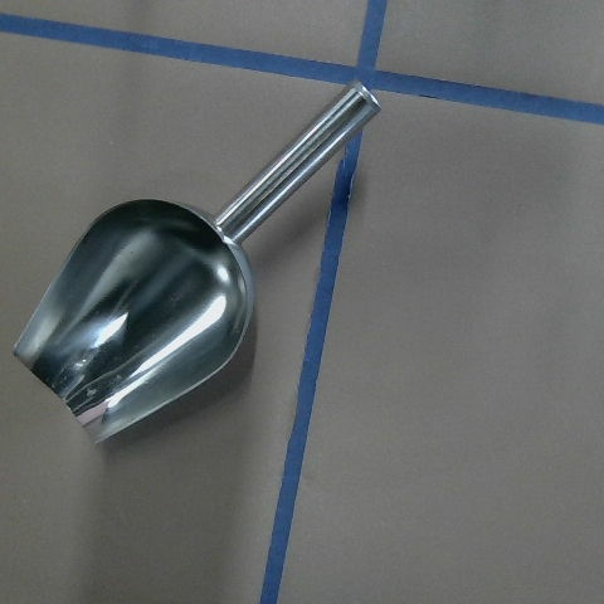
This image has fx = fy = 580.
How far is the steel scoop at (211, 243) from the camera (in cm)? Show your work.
Actual size ≈ 21.6 cm
Edge pixels: (54, 392), (371, 94)
Size in the image = √((371 - 54)² + (392 - 94)²) = 435 px
Distance from the camera = focal length · actual size / size in the image = 580 · 21.6 / 435 = 28.8 cm
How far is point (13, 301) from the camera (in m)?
0.316
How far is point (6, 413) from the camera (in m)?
0.322
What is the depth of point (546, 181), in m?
0.297
